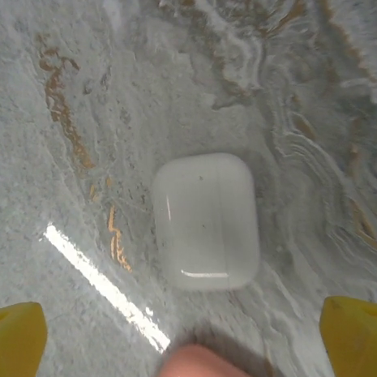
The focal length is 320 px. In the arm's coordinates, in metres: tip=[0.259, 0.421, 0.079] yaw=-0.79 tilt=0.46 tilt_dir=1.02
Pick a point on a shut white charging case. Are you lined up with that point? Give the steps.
Shut white charging case: pixel (204, 222)
Spot straight below the gripper: (193, 277)
Gap right in the picture ≈ 0.004 m
Gap up in the picture ≈ 0.024 m
Picture right, in the arm's axes = (cos(yaw), sin(yaw)) = (cos(-0.79), sin(-0.79)) = (0.704, -0.710)
Picture up, in the arm's axes = (-sin(yaw), cos(yaw)) = (0.710, 0.704)
Move = gap right · picture right + gap up · picture up = 0.004 · (0.704, -0.710) + 0.024 · (0.710, 0.704) = (0.020, 0.014) m
Goal = tip + move = (0.259, 0.421) + (0.020, 0.014) = (0.279, 0.435) m
Length of the move = √(0.020² + 0.014²) = 0.024 m
Lined up (within 0.02 m)? 0.024 ≥ 0.02, so no
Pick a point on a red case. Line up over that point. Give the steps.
Red case: pixel (199, 369)
Spot straight below the gripper: (193, 277)
Gap right in the picture ≈ 0.001 m
Gap up in the picture ≈ -0.042 m
Picture right, in the arm's axes = (cos(yaw), sin(yaw)) = (cos(-0.79), sin(-0.79)) = (0.704, -0.710)
Picture up, in the arm's axes = (-sin(yaw), cos(yaw)) = (0.710, 0.704)
Move = gap right · picture right + gap up · picture up = 0.001 · (0.704, -0.710) + (-0.042) · (0.710, 0.704) = (-0.029, -0.030) m
Goal = tip + move = (0.259, 0.421) + (-0.029, -0.030) = (0.230, 0.391) m
Length of the move = √((-0.029)² + (-0.030)²) = 0.042 m
Lined up before the move (within 0.02 m)? 0.042 ≥ 0.02, so no
